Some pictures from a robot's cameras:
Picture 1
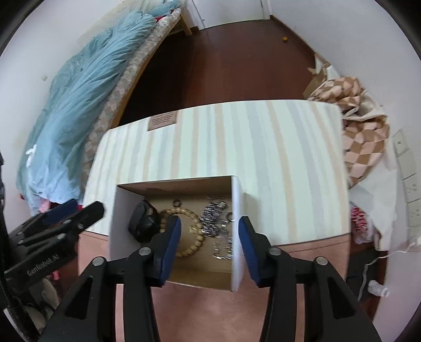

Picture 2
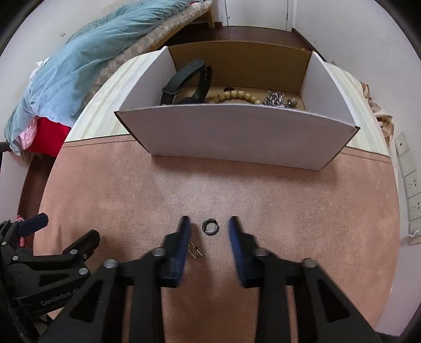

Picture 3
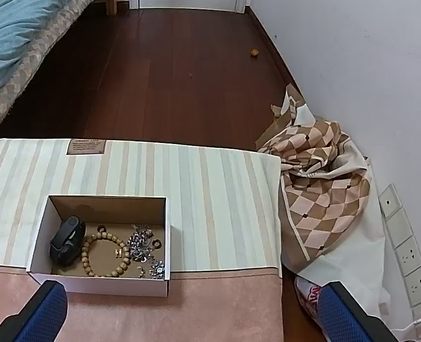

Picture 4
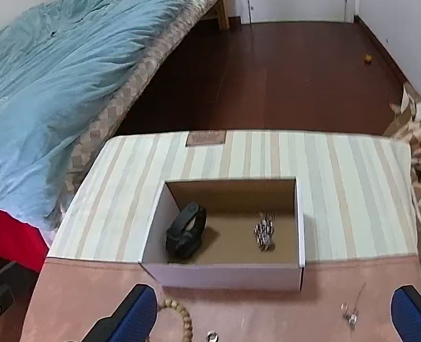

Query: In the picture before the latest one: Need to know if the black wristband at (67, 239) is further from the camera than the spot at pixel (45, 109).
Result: No.
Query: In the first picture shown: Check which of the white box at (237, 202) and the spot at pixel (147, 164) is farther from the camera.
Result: spot at pixel (147, 164)
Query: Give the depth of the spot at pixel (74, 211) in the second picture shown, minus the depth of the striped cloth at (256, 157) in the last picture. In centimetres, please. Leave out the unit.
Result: -32.8
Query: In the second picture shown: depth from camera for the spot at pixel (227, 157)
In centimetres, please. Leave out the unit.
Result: 14.5
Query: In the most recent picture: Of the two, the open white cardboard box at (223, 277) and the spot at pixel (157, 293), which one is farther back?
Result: spot at pixel (157, 293)
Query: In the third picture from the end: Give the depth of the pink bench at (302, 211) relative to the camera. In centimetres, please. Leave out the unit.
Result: 12.4
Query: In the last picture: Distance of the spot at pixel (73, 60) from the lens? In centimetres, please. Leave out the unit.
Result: 70.5
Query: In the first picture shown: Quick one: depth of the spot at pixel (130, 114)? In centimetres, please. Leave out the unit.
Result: 112.8
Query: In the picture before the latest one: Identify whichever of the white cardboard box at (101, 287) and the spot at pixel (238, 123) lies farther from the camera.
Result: spot at pixel (238, 123)
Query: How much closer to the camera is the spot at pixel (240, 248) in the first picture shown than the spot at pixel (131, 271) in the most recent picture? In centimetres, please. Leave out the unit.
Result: 24.3
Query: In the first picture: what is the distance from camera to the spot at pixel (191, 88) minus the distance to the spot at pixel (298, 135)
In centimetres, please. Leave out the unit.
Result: 77.9
